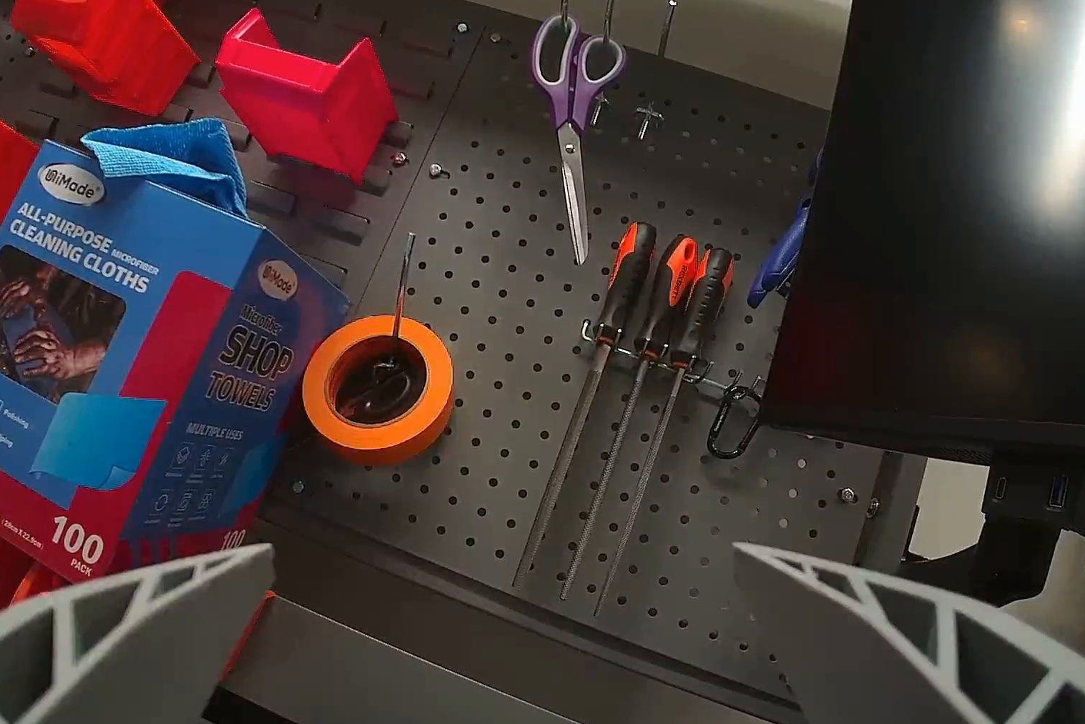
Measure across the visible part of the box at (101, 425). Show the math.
Actual size ≈ 23.4 cm
Edge pixels: (41, 561), (201, 202)
Size in pixels = √((201 − 41)² + (561 − 202)²) = 393 px
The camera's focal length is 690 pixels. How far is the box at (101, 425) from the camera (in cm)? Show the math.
Distance from the camera = focal length × actual size / size in pixels = 690 × 23.4 / 393 = 41.1 cm
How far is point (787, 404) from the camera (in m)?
0.38
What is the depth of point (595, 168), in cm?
61.6
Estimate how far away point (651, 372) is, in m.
0.57
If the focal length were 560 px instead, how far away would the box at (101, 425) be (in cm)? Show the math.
Distance from the camera = focal length × actual size / size in pixels = 560 × 23.4 / 393 = 33.3 cm
